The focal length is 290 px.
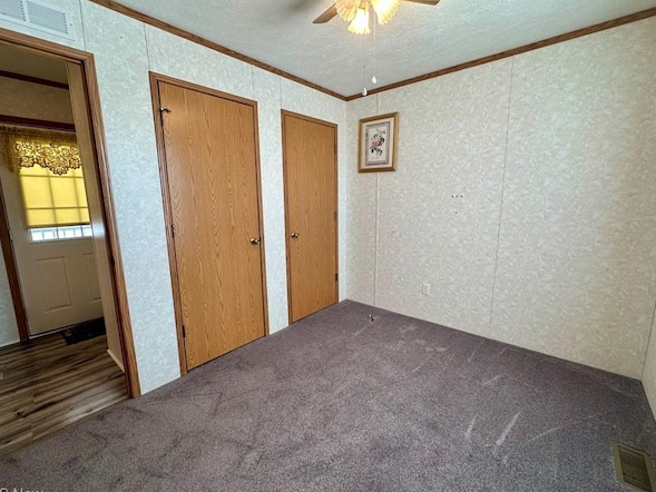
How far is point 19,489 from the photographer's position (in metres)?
1.38

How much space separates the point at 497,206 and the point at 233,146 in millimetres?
2284

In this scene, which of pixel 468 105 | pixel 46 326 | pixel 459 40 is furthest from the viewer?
pixel 46 326

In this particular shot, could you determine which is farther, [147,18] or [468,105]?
[468,105]

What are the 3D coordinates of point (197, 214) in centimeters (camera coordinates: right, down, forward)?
(-100, -24, 220)

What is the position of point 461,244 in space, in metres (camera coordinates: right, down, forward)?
(1.26, -0.02, 2.67)

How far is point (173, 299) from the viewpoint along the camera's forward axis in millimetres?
2113

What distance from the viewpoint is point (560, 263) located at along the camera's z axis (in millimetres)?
2192

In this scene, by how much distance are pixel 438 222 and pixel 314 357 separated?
1722 millimetres

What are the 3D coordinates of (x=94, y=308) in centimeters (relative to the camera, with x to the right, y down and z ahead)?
(-261, 70, 323)

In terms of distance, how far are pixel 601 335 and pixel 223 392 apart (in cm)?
278

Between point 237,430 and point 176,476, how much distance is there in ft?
1.14

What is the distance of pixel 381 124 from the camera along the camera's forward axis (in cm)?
305

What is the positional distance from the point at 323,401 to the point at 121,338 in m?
1.40

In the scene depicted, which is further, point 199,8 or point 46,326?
point 46,326

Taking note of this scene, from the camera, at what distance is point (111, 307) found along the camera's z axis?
7.25 ft

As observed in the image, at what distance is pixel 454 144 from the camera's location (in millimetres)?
2594

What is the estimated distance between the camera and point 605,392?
1899mm

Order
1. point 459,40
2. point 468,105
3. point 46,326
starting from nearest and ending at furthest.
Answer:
1. point 459,40
2. point 468,105
3. point 46,326

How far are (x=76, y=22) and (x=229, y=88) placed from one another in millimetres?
931

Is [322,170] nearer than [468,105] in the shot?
No

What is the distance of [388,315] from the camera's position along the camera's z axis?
3.21 metres

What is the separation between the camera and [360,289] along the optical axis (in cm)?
358
